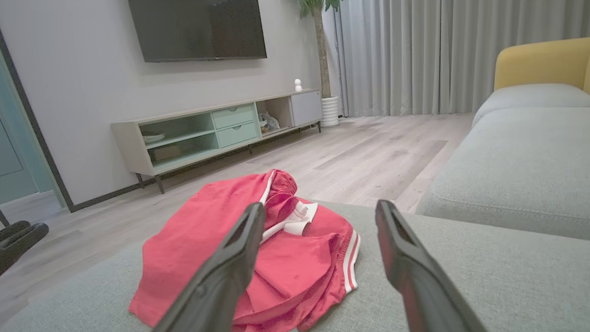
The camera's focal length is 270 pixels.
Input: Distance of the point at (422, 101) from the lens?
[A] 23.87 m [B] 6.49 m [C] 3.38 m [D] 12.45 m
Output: C
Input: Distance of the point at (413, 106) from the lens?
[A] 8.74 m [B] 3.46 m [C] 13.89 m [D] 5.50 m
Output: B
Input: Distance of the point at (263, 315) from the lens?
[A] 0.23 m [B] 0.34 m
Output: A
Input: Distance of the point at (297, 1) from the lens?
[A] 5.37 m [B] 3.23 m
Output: B
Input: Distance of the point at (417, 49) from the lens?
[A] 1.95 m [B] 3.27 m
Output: B
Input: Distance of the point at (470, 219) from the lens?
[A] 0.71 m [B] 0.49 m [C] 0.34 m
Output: B
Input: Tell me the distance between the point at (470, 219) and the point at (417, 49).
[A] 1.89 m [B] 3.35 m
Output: B
